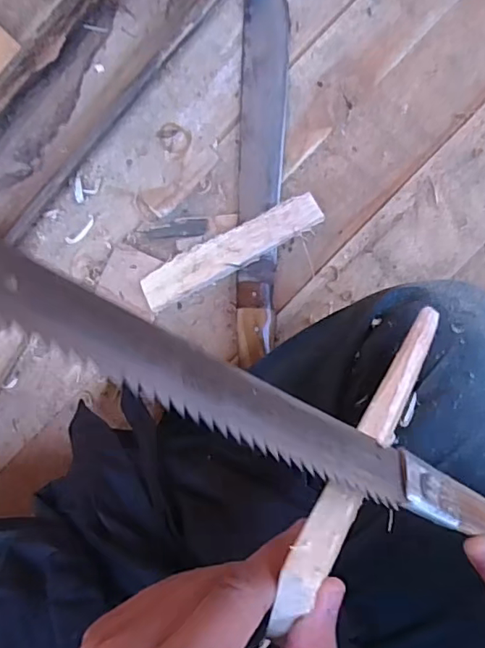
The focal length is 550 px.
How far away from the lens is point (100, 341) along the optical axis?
15.5 centimetres

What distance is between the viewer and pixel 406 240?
516 millimetres

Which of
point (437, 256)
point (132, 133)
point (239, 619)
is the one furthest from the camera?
point (132, 133)

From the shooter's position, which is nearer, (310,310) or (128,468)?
(128,468)

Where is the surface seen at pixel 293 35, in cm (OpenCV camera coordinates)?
(5.0, -27.1, 55.7)

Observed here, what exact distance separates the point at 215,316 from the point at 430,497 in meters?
0.354

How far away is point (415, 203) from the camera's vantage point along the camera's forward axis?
0.520 m

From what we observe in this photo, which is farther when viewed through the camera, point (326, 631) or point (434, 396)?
point (434, 396)

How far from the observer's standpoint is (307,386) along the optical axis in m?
0.342

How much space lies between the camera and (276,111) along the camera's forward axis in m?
0.543

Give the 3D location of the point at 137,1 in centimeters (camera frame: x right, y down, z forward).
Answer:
(-9.5, -29.4, 55.4)

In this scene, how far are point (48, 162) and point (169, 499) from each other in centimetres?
36.6

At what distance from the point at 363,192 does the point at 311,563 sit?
0.422 m

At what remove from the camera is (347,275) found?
1.700 ft

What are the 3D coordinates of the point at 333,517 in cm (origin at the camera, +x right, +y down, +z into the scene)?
(3.3, 6.9, 18.8)

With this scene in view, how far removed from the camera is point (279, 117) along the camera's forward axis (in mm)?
543

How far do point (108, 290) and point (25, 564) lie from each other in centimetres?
26.4

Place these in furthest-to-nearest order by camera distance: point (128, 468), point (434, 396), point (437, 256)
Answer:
point (437, 256) → point (128, 468) → point (434, 396)

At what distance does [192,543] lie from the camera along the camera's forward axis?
321 mm

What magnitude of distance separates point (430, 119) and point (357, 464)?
43.9cm

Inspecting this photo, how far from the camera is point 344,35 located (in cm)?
55.4

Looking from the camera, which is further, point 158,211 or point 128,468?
point 158,211

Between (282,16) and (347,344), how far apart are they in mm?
372
